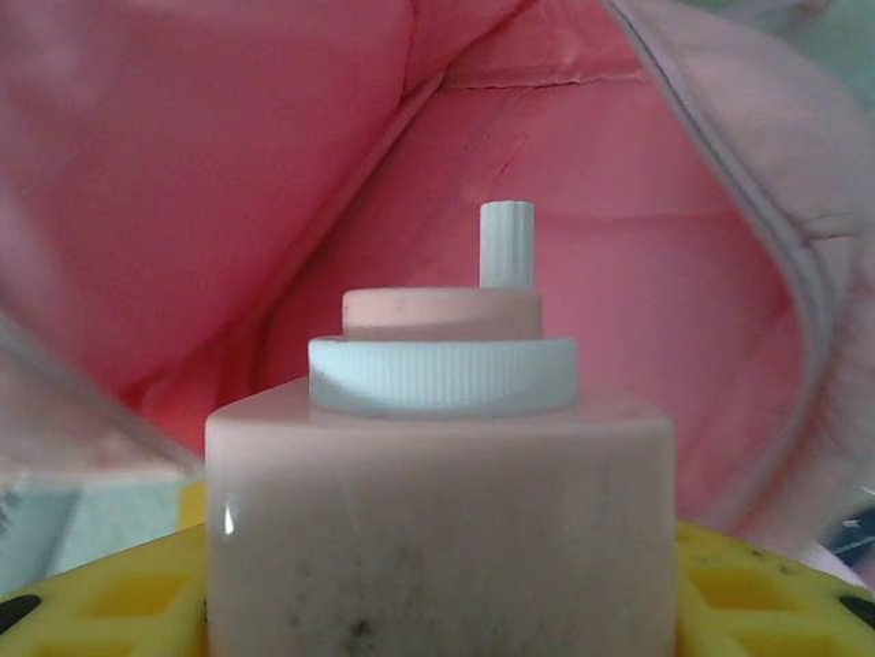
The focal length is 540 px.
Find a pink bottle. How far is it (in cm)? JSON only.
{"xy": [427, 498], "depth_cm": 5.2}
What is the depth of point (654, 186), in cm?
26.2
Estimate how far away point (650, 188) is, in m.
0.262
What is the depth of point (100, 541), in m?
0.560
